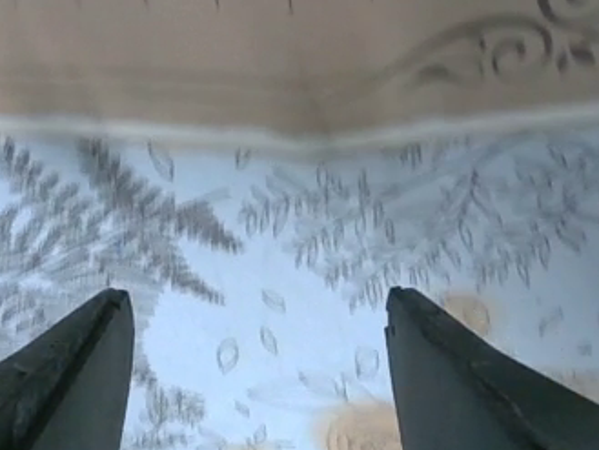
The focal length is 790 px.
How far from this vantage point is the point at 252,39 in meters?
0.13

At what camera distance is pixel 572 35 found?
0.13 meters

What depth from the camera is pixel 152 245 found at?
172 millimetres

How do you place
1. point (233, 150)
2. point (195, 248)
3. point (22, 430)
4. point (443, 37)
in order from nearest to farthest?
point (22, 430) < point (443, 37) < point (233, 150) < point (195, 248)

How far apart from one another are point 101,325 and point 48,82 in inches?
1.98

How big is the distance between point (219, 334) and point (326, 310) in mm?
29

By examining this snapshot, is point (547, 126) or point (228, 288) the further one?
point (228, 288)

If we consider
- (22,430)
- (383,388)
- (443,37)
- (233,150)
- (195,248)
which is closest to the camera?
(22,430)

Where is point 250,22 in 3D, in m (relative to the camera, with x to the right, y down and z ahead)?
(-0.008, -0.034, 0.130)

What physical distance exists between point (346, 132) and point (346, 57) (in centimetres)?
1.6

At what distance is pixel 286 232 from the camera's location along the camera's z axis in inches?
6.47

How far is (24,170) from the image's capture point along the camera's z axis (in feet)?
0.53

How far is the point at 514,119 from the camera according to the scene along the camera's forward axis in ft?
0.45

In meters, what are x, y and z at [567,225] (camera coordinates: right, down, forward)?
(0.051, 0.000, 0.154)

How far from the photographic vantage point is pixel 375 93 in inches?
5.41

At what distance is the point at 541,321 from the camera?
17.6cm

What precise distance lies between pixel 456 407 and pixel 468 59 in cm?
6.0

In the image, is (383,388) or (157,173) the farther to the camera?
(383,388)

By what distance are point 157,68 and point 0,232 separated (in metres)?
0.06

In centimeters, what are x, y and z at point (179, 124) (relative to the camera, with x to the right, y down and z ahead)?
(-2.3, -1.9, 14.7)

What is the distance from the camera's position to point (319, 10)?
127mm

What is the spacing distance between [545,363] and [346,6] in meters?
0.10

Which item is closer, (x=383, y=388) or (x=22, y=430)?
(x=22, y=430)
